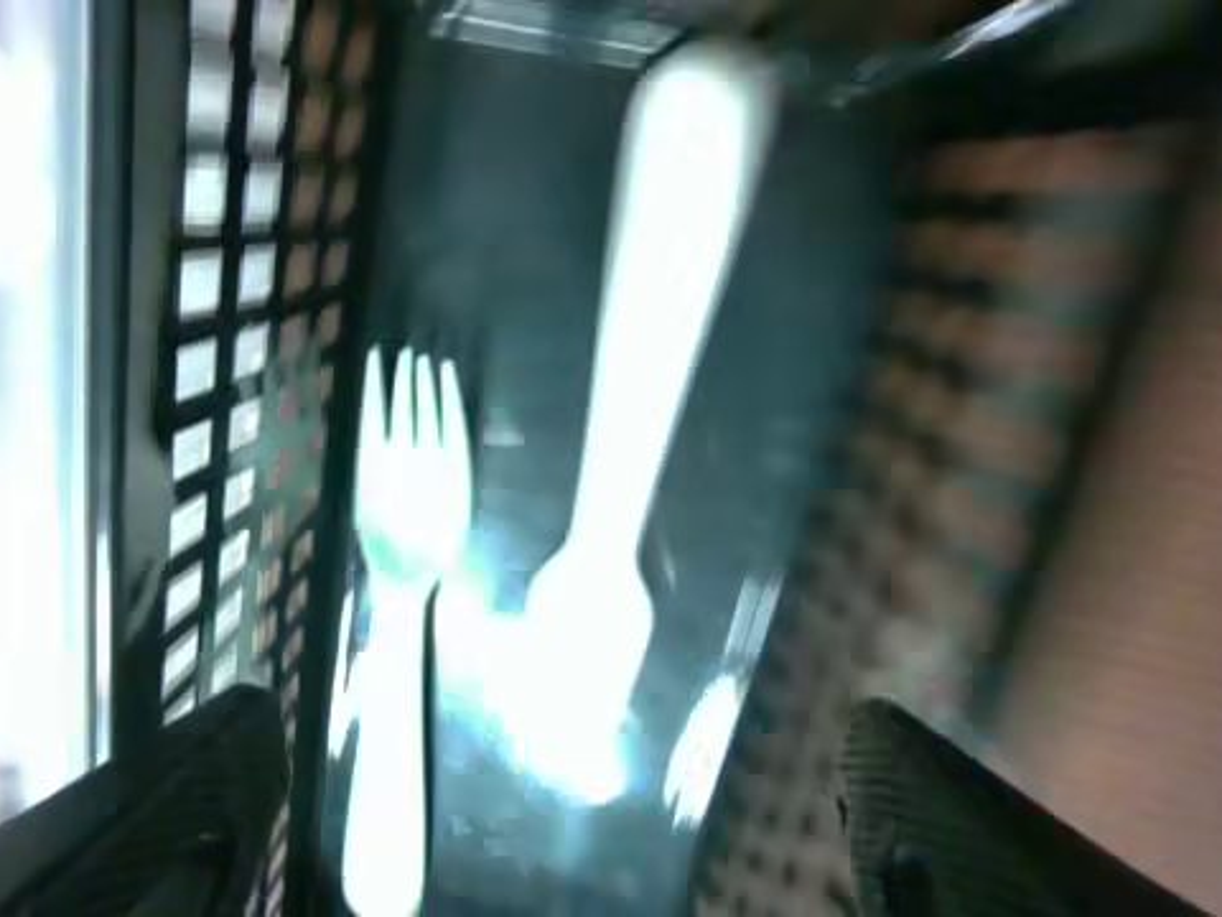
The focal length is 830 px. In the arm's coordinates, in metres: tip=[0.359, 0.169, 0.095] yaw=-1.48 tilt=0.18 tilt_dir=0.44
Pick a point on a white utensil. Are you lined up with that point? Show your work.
White utensil: at (698, 126)
Spot straight below the gripper: (587, 491)
Offset right in the picture ≈ 0.022 m
Offset up in the picture ≈ 0.080 m
Picture right, in the arm's axes = (cos(yaw), sin(yaw)) = (cos(-1.48), sin(-1.48)) = (0.091, -0.996)
Picture up, in the arm's axes = (-sin(yaw), cos(yaw)) = (0.996, 0.091)
Move = offset right * picture right + offset up * picture up = 0.022 * (0.091, -0.996) + 0.080 * (0.996, 0.091) = (0.082, -0.015) m
New position = tip + move = (0.359, 0.169) + (0.082, -0.015) = (0.441, 0.154) m
Length of the move = sqrt(0.082^2 + (-0.015)^2) = 0.083 m
Lined up (within 0.02 m)? 0.083 >= 0.02, so no
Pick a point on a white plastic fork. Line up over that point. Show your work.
White plastic fork: at (416, 449)
Spot straight below the gripper: (587, 491)
Offset right in the picture ≈ -0.040 m
Offset up in the picture ≈ 0.010 m
Picture right, in the arm's axes = (cos(yaw), sin(yaw)) = (cos(-1.48), sin(-1.48)) = (0.091, -0.996)
Picture up, in the arm's axes = (-sin(yaw), cos(yaw)) = (0.996, 0.091)
Move = offset right * picture right + offset up * picture up = -0.040 * (0.091, -0.996) + 0.010 * (0.996, 0.091) = (0.006, 0.041) m
New position = tip + move = (0.359, 0.169) + (0.006, 0.041) = (0.365, 0.210) m
Length of the move = sqrt(0.006^2 + 0.041^2) = 0.041 m
Lined up before moving (within 0.02 m)? 0.041 >= 0.02, so no
